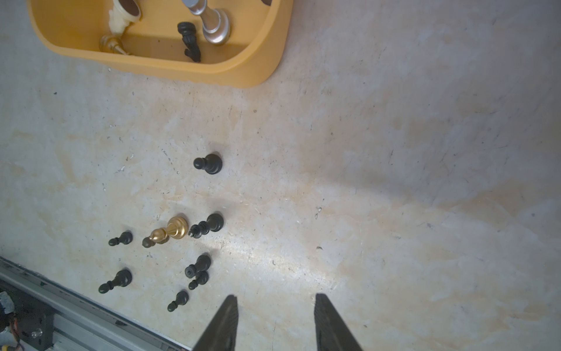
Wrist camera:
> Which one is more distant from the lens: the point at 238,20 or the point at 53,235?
the point at 53,235
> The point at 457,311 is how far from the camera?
176 millimetres
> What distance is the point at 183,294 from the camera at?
243 millimetres
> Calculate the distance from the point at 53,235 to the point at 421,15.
519 millimetres
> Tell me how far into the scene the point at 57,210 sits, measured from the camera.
290 millimetres
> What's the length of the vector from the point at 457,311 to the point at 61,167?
499 millimetres
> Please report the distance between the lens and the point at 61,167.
281 millimetres
